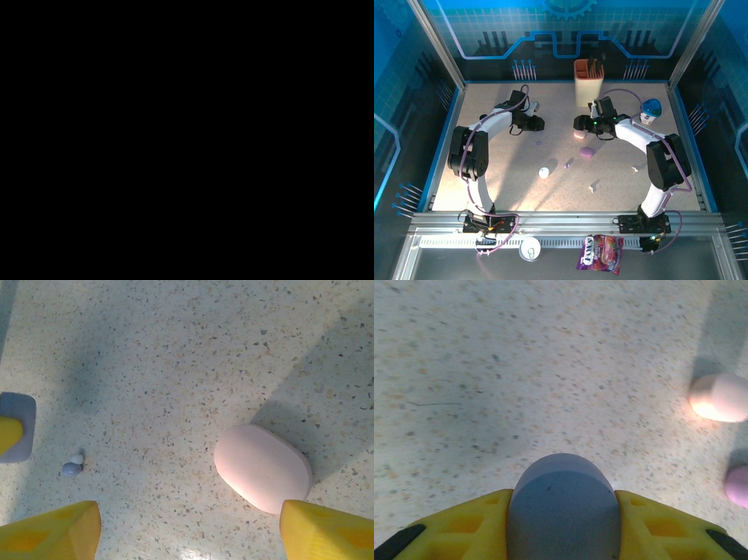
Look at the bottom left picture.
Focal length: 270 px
How far does the TCP still need to travel forward to reach the level of the pink case at <262, 467>? Answer: about 53mm
How far must the jaws travel forward to reach the level of the held lilac case at <28, 427>? Answer: about 111mm
whats the distance to the tiny purple-and-white earbud at <72, 466> from the gripper fingers Answer: about 208mm
On which side, left or right, of the fingers is the held lilac case at <28, 427>? Answer: left
